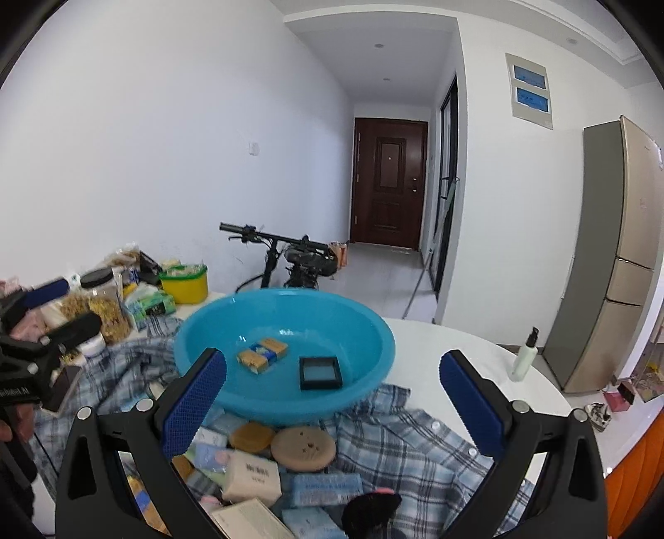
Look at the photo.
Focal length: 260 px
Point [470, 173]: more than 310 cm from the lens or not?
No

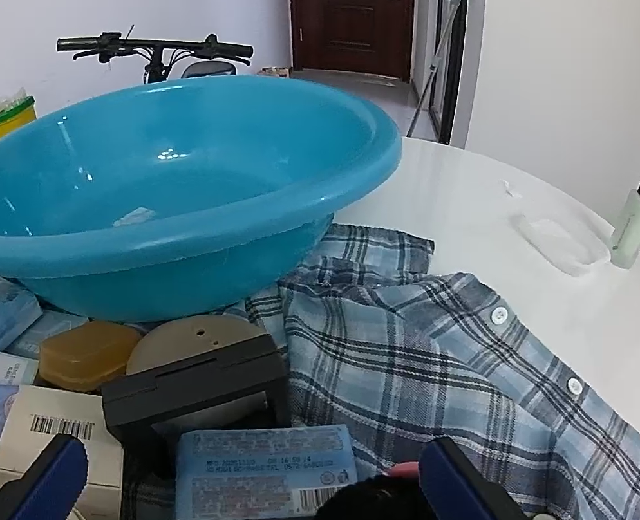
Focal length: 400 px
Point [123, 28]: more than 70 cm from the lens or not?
Yes

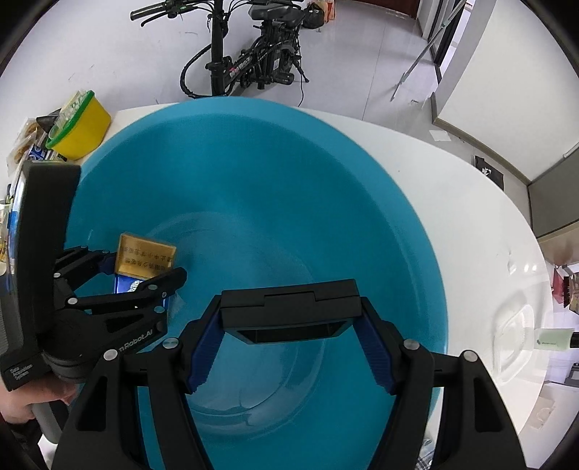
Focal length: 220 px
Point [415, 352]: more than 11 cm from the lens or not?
No

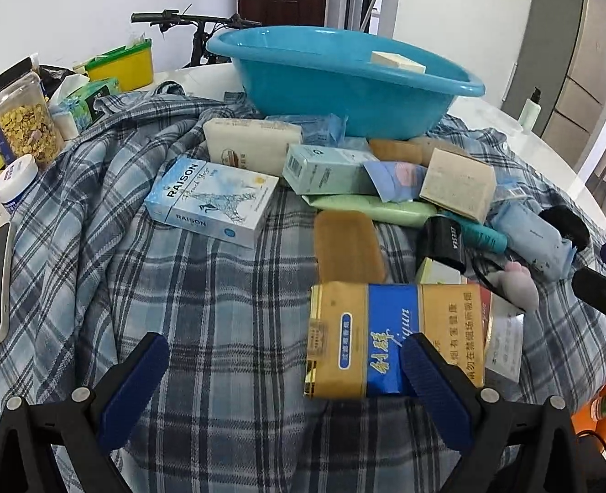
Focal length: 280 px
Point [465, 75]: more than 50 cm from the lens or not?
No

